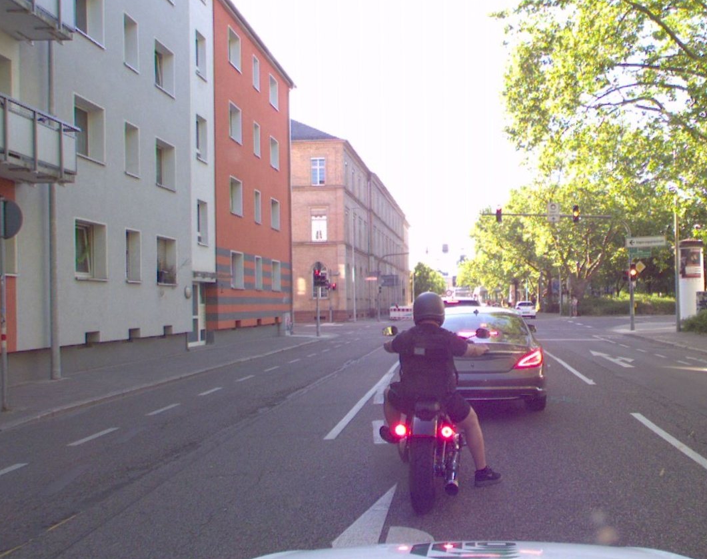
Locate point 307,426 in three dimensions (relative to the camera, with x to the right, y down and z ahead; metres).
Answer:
(-0.51, 1.84, 8.36)

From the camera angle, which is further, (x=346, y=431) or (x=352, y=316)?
(x=352, y=316)

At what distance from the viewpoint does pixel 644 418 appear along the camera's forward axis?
25.2ft

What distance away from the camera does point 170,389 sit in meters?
13.1

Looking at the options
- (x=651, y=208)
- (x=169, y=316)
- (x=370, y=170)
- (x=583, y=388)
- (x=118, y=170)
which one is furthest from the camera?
(x=370, y=170)

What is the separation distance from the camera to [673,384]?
10.5m

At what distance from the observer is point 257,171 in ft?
91.8

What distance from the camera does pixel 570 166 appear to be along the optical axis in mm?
22691

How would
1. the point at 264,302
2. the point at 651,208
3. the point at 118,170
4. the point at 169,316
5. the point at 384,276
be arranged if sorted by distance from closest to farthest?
the point at 118,170 < the point at 169,316 < the point at 264,302 < the point at 651,208 < the point at 384,276

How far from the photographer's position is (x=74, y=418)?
10.1 m

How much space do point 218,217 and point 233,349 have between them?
4661 millimetres

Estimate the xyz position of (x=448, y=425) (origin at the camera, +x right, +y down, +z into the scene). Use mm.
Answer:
(725, 1053, 4653)

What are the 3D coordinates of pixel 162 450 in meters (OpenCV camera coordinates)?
(-2.02, 1.87, 7.51)

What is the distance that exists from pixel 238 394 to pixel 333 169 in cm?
3927

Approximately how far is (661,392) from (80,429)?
8.52 meters

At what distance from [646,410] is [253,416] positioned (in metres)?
5.45

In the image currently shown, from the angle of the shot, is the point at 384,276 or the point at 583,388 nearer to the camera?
the point at 583,388

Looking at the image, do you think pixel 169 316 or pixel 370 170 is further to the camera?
pixel 370 170

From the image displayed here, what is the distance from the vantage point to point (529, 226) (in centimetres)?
5729

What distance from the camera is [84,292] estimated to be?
15650 mm

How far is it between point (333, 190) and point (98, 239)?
3392 centimetres

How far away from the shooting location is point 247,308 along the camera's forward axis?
85.9 ft

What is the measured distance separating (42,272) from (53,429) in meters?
5.77
